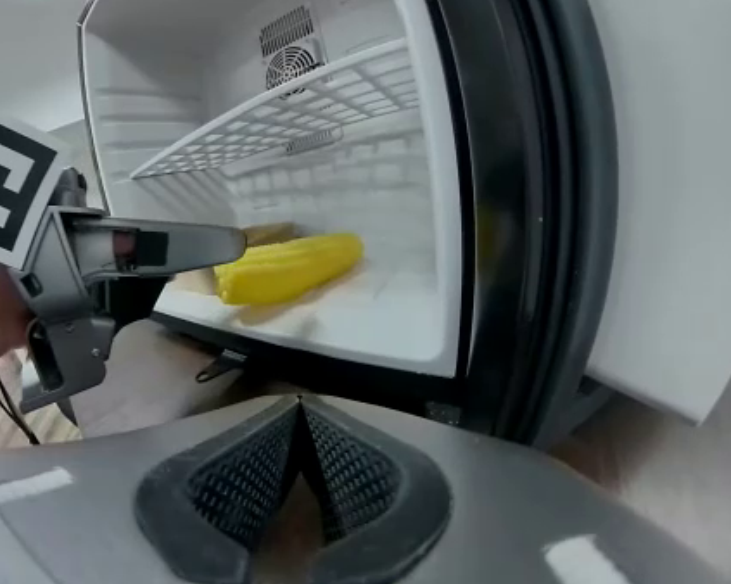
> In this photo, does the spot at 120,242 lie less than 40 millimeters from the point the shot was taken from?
nope
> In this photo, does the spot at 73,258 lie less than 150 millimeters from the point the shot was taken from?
yep
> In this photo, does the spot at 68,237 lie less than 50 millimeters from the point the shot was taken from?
nope
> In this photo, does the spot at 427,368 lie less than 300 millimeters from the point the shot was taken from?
yep
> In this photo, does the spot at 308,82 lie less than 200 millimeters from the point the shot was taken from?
yep
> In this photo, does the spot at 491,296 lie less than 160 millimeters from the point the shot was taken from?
yep
